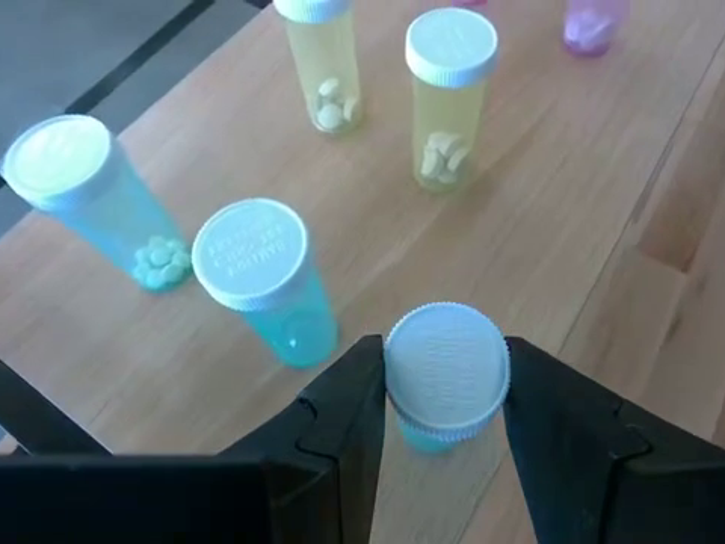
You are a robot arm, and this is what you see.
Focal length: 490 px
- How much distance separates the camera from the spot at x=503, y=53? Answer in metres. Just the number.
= 0.217
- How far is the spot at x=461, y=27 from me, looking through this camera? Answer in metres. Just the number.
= 0.138
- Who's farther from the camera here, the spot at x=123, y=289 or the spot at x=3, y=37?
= spot at x=3, y=37
